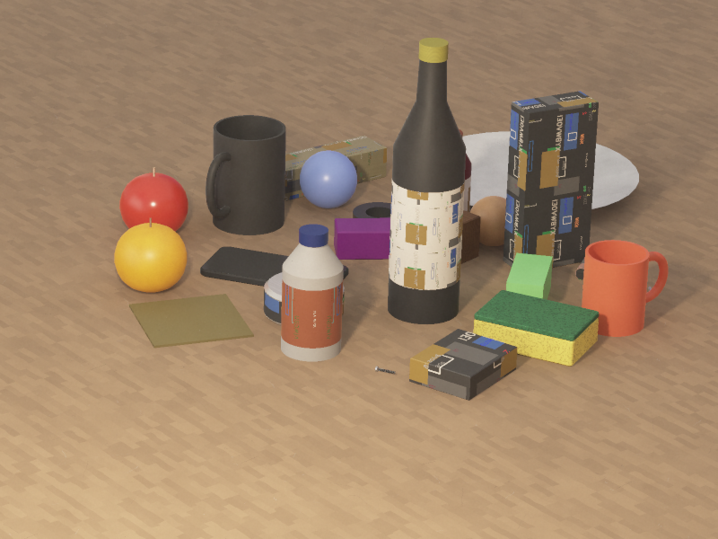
What distance is the bottle located at (311, 298) from the camera at? (in m) 2.87 m
What depth would a depth sensor at the camera report for the mug located at (620, 285)? (in m) 2.95 m
Who's farther from the camera here, the point at (698, 510) or the block located at (362, 238)? the block located at (362, 238)
Which of these is closer to the viewer: the tile located at (190, 321) or the point at (246, 85)? the tile located at (190, 321)
the depth at the point at (500, 153)? (in m) 3.43 m
Give me the range from the camera to the point at (195, 261). (in m) 3.13 m
If I'm looking through this camera, how far away is the point at (209, 302)? (in m) 3.02 m
